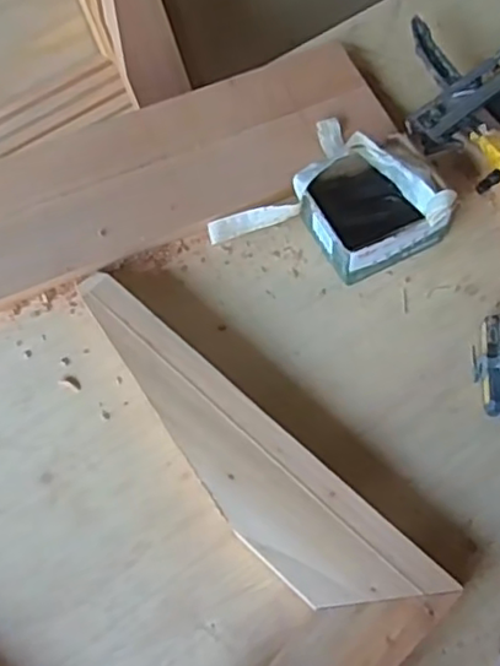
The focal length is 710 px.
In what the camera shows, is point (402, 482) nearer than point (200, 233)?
Yes

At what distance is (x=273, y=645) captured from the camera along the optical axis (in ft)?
2.009

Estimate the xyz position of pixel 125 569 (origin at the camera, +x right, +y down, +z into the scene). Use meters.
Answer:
(-0.108, 0.212, 0.651)

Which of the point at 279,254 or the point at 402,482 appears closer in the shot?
the point at 402,482

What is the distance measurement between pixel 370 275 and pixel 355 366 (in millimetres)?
108

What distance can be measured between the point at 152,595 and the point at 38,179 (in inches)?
18.27

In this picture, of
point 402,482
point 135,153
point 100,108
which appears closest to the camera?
point 402,482

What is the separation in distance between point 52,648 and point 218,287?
0.372 m

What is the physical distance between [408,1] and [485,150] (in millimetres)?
311

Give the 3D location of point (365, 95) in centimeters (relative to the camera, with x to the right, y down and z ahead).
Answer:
(13.8, -27.9, 82.7)

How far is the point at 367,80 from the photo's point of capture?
0.856 meters

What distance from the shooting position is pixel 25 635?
634 mm

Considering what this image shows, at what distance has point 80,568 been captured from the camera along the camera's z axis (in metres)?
0.655

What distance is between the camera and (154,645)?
0.624 m

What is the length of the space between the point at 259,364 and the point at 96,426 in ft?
0.552

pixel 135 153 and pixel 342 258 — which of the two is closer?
pixel 342 258

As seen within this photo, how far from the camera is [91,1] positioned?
1.216m

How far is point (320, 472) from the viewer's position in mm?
639

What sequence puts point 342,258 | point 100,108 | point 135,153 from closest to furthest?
point 342,258 → point 135,153 → point 100,108

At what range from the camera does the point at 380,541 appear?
1.998ft

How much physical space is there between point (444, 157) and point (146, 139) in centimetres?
33.9

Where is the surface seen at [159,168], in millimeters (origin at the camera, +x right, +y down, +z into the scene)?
(-97, -183, 810)

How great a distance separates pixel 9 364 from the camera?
0.745 meters
